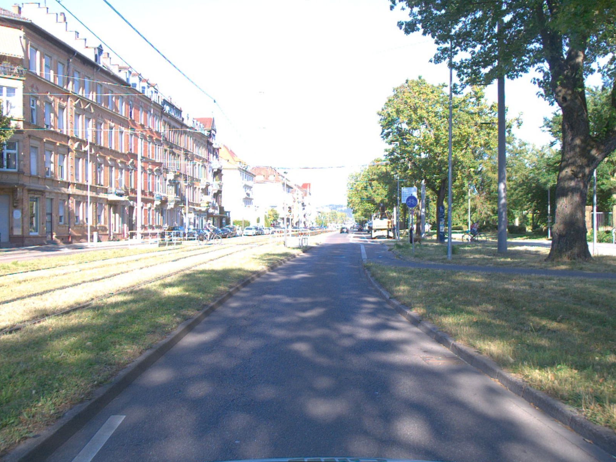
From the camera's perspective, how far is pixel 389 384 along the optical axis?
6371 mm

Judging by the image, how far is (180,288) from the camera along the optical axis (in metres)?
12.8

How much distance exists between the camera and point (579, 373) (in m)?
5.99

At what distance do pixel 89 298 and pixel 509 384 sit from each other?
7940 millimetres

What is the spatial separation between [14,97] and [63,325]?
141 feet

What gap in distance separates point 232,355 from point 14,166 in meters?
43.8

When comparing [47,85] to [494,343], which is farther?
[47,85]

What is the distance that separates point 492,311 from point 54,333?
695 centimetres

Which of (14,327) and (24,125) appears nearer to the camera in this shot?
(14,327)

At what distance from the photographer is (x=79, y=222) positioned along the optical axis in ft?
183

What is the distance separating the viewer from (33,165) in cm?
4796

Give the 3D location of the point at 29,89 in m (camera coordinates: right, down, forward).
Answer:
(-21.09, -10.17, 46.88)

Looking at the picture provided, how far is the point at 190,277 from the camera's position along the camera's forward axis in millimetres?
15362

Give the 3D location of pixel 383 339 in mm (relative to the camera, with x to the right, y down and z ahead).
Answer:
(1065, 1463, 8830)

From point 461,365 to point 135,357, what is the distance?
375cm

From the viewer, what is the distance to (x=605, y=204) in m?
46.5

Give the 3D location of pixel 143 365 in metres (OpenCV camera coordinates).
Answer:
(-1.71, 1.33, 6.46)

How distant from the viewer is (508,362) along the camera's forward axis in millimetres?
6847

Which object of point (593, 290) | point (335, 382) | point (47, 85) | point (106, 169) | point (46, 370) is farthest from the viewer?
point (106, 169)

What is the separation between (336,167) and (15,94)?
28.7m

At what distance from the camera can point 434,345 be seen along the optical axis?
8442 millimetres

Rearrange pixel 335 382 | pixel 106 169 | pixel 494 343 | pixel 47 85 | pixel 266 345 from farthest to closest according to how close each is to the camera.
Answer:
pixel 106 169, pixel 47 85, pixel 266 345, pixel 494 343, pixel 335 382

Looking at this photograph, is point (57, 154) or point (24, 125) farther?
point (57, 154)
